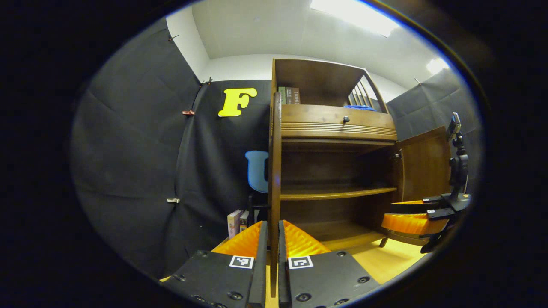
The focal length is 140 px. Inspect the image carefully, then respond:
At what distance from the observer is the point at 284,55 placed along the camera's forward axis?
1613mm

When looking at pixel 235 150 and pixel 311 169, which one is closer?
pixel 311 169

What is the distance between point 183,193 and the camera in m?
0.768

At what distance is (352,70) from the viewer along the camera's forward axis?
1.967 ft

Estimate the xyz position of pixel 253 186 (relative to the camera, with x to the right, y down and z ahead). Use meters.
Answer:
(-0.123, 0.225, 0.854)

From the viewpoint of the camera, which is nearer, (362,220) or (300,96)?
(362,220)

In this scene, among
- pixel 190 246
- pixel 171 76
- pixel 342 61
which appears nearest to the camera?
pixel 171 76

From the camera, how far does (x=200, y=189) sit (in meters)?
0.808

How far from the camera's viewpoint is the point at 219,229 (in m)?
0.772

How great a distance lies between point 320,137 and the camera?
46.4 centimetres

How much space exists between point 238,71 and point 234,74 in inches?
3.32

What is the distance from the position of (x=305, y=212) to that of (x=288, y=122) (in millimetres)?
607

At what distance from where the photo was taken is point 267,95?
3.328 ft

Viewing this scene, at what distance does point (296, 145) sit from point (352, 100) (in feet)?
2.617

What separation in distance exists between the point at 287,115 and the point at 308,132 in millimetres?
109

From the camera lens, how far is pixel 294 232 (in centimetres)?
10.3

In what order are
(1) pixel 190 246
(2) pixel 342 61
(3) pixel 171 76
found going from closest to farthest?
1. (3) pixel 171 76
2. (1) pixel 190 246
3. (2) pixel 342 61

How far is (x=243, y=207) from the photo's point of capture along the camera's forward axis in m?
0.824

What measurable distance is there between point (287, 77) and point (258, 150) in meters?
0.603

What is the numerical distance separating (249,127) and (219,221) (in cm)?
78.0

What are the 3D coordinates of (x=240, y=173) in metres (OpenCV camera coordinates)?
(-0.205, 0.133, 0.866)

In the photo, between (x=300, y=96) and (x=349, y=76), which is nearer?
(x=349, y=76)

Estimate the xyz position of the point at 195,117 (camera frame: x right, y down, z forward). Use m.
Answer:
(-0.595, -0.335, 0.906)
